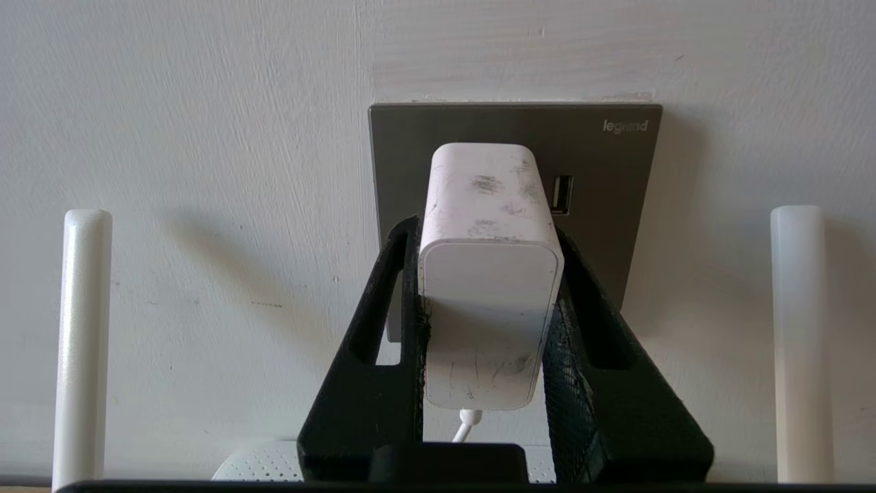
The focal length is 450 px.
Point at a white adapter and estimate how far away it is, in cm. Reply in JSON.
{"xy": [490, 273], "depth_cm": 9.1}
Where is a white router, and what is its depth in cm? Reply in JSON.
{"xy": [256, 465], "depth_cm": 19.4}
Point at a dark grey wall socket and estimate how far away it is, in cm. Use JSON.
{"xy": [602, 177], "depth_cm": 13.4}
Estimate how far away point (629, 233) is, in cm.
14.1
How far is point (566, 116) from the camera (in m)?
0.13
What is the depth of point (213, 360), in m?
0.19
